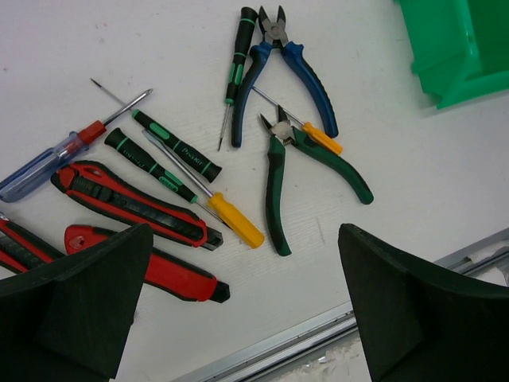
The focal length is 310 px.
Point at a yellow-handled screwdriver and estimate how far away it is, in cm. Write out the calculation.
Pixel: (231, 215)
Endpoints: (143, 130), (261, 244)
Apparent size = √((261 - 143)² + (244 - 130)²) = 164 px
True size ≈ 15.7 cm
Distance from the camera = focal length × true size / apparent size = 310 × 15.7 / 164 = 29.7 cm
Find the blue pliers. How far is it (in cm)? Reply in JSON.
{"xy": [274, 35], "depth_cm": 31.3}
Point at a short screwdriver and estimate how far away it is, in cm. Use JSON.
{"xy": [20, 183], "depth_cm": 25.6}
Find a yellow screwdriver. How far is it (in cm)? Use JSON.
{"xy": [316, 134], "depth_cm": 32.9}
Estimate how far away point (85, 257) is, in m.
0.099
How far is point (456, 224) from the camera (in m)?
0.387
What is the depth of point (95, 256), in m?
0.100
